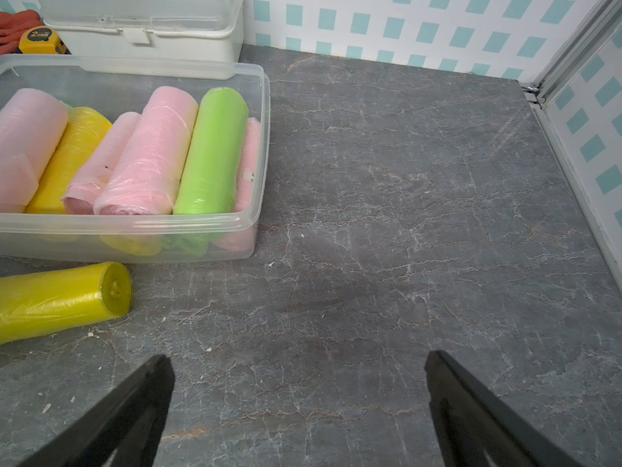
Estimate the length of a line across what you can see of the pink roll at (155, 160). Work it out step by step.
True size ≈ 5.5 cm
Edge pixels: (126, 145), (181, 174)
Apparent size = sqrt((181 - 126)^2 + (174 - 145)^2) = 62 px
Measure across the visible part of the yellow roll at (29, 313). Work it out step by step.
True size ≈ 4.9 cm
Edge pixels: (22, 275), (34, 336)
Apparent size = sqrt((34 - 22)^2 + (336 - 275)^2) = 62 px
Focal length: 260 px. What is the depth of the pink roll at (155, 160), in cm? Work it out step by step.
Distance = focal length * true size / apparent size = 260 * 5.5 / 62 = 23.1 cm
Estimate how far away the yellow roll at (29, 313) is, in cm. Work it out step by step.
Distance = focal length * true size / apparent size = 260 * 4.9 / 62 = 20.5 cm
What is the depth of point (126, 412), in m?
0.072
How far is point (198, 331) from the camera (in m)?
0.248
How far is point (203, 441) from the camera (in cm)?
20.9
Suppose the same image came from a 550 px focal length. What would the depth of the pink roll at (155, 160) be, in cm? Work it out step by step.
Distance = focal length * true size / apparent size = 550 * 5.5 / 62 = 48.8 cm
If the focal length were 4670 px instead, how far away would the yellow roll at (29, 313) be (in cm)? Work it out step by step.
Distance = focal length * true size / apparent size = 4670 * 4.9 / 62 = 369.1 cm
